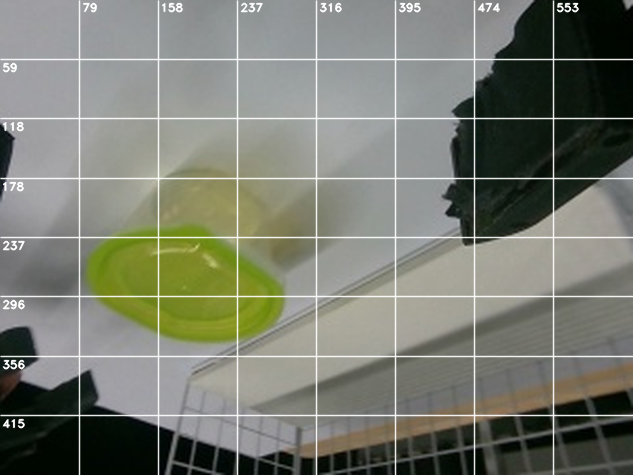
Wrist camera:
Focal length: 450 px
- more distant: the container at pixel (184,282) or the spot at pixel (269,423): The spot at pixel (269,423).
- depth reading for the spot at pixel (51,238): 31 cm.
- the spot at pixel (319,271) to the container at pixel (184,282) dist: 11 cm.
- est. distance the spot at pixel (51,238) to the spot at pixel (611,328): 40 cm.
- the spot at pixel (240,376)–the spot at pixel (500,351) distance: 23 cm.
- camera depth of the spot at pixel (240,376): 43 cm.
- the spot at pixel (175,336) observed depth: 28 cm.
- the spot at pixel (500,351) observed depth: 36 cm.
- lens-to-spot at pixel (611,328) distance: 33 cm.
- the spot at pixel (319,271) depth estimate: 32 cm.
